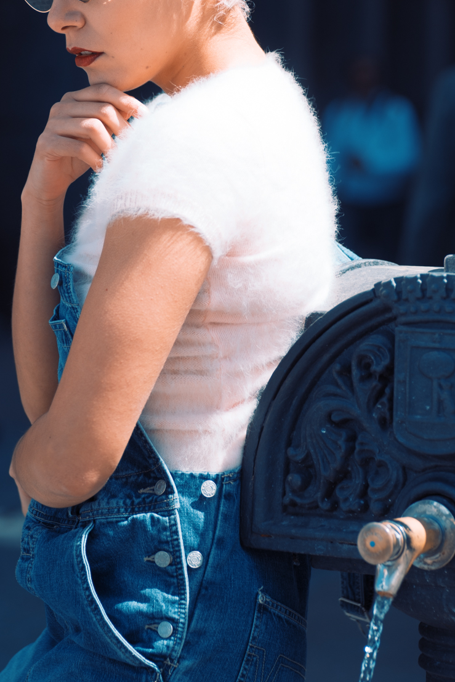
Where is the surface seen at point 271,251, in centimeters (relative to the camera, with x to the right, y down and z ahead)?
(6, -11, 191)

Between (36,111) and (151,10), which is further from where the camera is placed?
(36,111)

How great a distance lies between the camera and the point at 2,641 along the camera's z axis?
4.64 m

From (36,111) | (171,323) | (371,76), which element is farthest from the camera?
(36,111)

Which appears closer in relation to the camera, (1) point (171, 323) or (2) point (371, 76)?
(1) point (171, 323)

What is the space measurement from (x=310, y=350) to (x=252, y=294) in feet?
0.34

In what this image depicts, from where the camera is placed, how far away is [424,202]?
13.7 ft

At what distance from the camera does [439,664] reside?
2.05m

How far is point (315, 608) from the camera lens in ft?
17.1

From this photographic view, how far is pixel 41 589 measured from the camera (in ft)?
6.40

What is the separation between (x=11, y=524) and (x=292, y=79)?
4225 millimetres

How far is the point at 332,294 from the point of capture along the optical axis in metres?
2.07

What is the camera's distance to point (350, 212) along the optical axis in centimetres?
1126

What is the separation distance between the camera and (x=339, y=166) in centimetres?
1118

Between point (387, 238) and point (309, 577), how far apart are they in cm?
944

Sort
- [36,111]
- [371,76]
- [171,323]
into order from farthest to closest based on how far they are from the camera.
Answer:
[36,111], [371,76], [171,323]

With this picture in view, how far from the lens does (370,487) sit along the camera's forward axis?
6.27 feet

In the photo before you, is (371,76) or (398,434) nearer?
(398,434)

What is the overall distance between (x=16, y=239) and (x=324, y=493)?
11.5 metres

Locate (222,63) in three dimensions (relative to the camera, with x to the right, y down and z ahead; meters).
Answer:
(-0.01, -0.37, 1.99)

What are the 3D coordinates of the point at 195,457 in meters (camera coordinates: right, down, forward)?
(-0.04, 0.15, 1.93)

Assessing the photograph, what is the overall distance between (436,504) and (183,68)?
66cm

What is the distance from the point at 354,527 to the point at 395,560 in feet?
0.35
